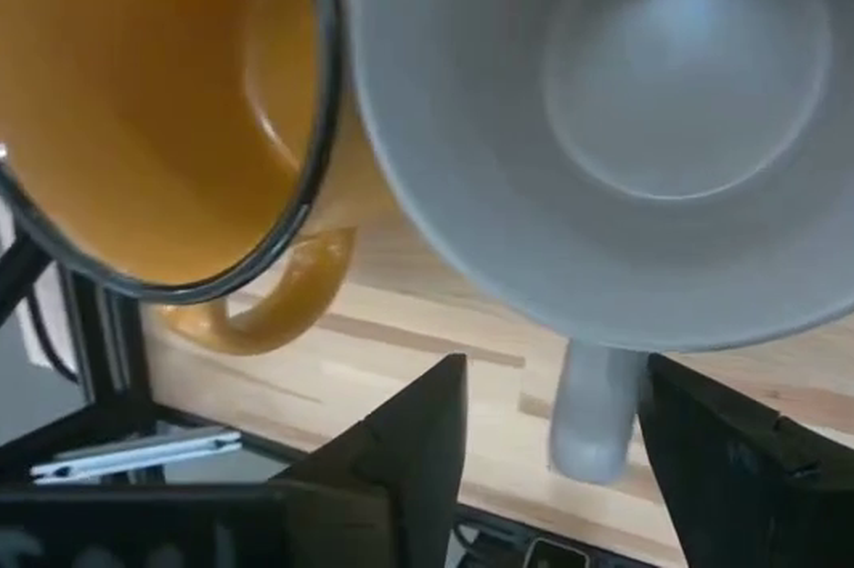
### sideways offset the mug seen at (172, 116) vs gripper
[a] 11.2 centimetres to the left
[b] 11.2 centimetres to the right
a

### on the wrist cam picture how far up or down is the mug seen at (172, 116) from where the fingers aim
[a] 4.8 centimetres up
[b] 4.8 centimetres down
a

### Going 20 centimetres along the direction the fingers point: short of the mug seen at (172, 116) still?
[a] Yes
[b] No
b

